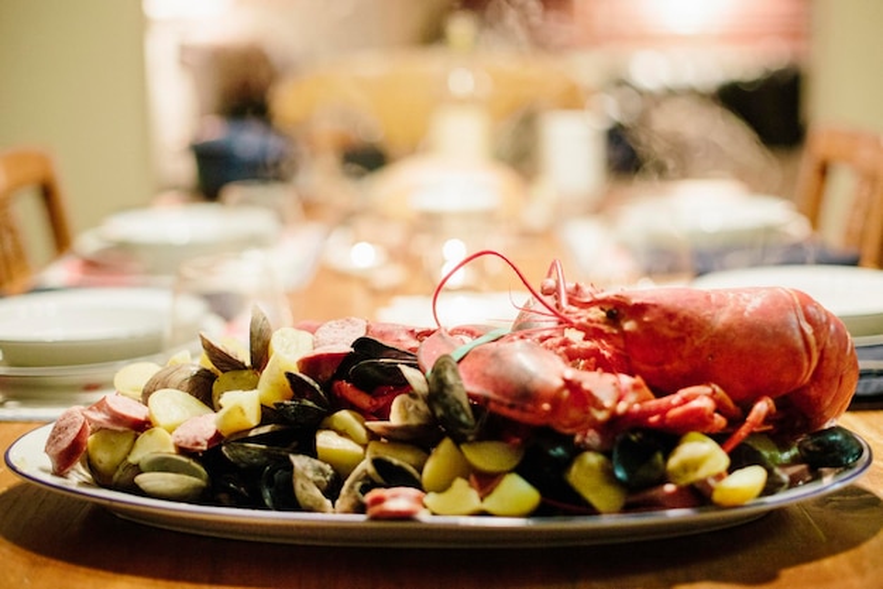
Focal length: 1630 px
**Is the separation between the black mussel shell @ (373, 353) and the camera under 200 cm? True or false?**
true

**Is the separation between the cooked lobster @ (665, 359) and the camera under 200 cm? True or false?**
true

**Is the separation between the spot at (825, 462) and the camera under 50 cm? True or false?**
false

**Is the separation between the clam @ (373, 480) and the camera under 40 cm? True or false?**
false

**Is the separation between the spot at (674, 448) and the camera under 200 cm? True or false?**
true

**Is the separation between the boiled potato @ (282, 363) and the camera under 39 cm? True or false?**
false

